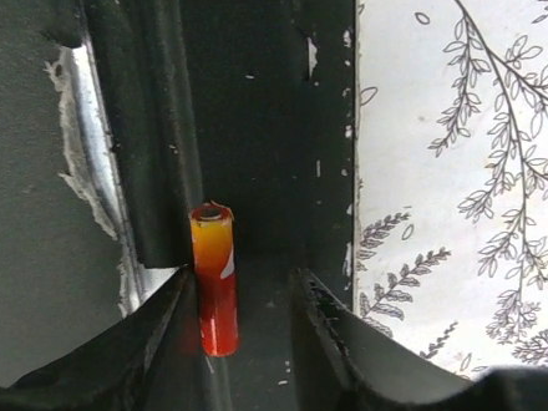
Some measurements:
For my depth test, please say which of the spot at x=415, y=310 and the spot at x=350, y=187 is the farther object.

spot at x=415, y=310

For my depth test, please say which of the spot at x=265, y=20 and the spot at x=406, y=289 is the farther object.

spot at x=406, y=289

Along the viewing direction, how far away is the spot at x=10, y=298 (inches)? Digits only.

5.4

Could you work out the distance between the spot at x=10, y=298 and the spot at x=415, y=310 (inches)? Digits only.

4.6

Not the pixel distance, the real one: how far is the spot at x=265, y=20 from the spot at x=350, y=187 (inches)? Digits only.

1.9

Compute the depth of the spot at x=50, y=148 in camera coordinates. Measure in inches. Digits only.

4.8

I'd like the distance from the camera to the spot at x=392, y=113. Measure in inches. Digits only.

5.4

